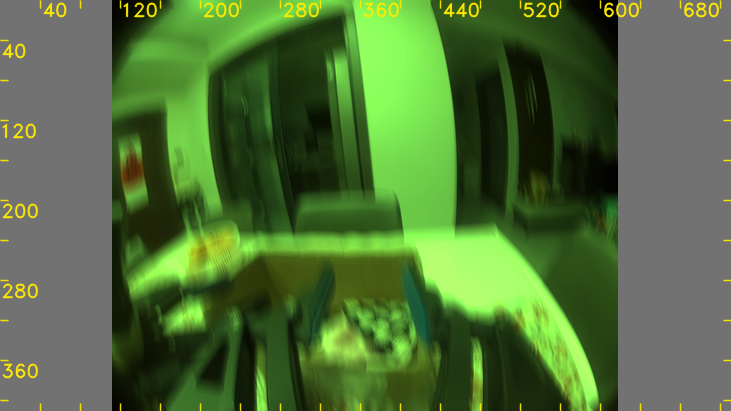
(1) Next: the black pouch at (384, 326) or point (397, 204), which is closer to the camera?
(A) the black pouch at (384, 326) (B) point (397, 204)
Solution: (A) the black pouch at (384, 326)
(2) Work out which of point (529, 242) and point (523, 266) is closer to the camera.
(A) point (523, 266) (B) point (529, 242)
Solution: (A) point (523, 266)
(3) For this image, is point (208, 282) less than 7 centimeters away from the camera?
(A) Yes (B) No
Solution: (B) No
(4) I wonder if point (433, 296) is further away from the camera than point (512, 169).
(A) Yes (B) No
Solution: (B) No
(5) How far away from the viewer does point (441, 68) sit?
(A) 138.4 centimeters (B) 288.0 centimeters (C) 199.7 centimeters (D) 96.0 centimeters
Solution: (D) 96.0 centimeters
